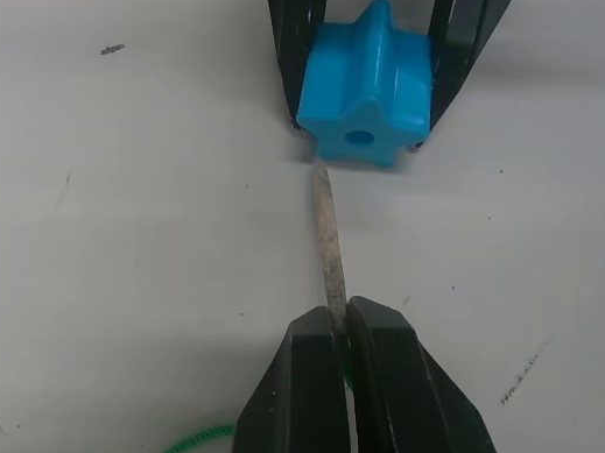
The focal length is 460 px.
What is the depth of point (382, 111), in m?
0.11
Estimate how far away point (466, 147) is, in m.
0.14
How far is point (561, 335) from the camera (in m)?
0.12
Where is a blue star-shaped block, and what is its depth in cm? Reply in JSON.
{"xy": [365, 101], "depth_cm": 10.6}
